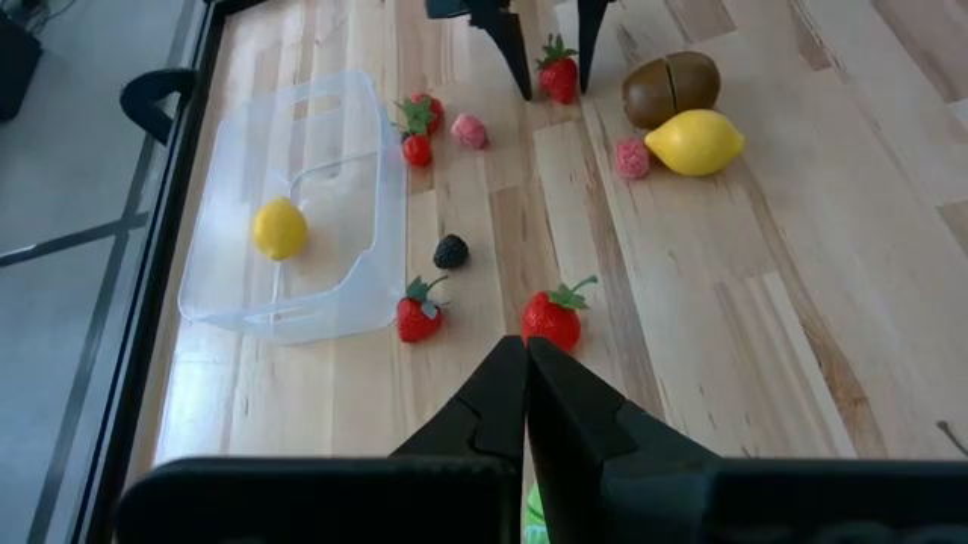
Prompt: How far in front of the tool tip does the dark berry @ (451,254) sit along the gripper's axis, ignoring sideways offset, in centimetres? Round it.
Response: 24cm

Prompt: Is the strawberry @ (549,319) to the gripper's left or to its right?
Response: right

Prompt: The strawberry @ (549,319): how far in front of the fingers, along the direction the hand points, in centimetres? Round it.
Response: 17cm

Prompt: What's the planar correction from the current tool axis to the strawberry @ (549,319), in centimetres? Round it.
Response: right 3cm, then down 7cm

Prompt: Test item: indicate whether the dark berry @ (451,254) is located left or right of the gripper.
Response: left

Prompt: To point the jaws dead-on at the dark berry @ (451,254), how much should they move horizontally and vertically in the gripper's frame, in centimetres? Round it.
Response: left 4cm, then down 5cm

